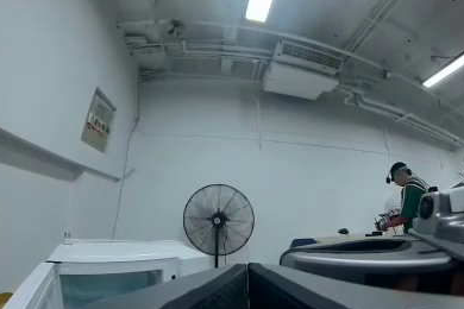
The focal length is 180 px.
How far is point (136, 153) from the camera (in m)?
2.08
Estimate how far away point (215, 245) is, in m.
1.82
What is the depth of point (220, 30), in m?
1.79
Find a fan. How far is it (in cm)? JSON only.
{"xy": [218, 219], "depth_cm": 187.4}
